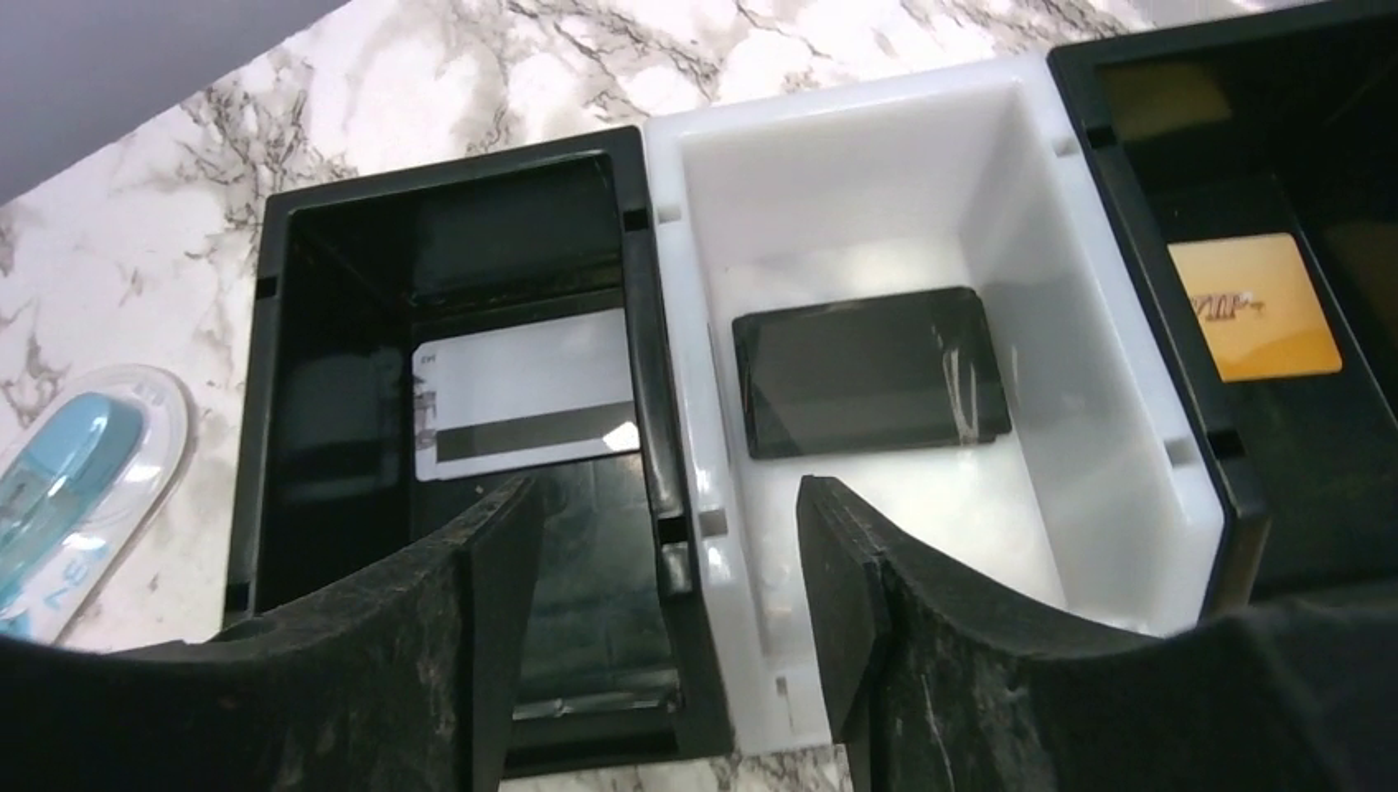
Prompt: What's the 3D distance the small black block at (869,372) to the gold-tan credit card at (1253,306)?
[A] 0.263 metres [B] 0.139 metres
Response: B

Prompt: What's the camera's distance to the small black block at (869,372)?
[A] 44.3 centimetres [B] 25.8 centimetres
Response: B

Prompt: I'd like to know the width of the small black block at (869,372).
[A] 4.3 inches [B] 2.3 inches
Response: B

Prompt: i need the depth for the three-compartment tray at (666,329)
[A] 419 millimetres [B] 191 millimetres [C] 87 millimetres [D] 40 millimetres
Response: B

